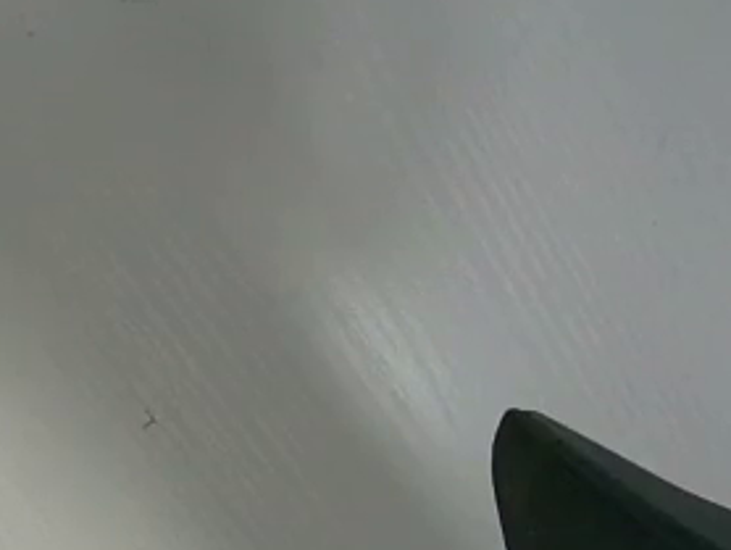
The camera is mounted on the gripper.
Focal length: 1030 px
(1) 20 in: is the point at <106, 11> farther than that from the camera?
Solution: Nope
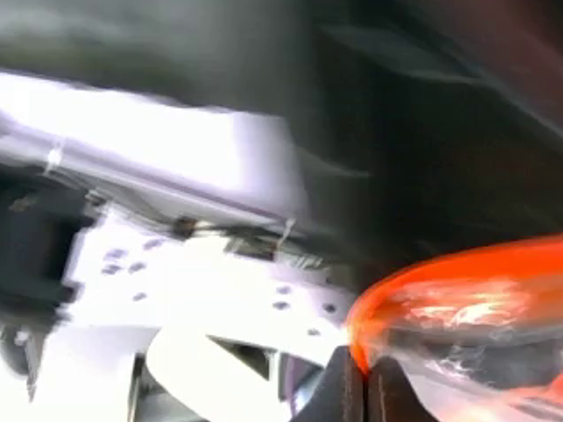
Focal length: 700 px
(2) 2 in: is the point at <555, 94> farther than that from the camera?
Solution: Yep
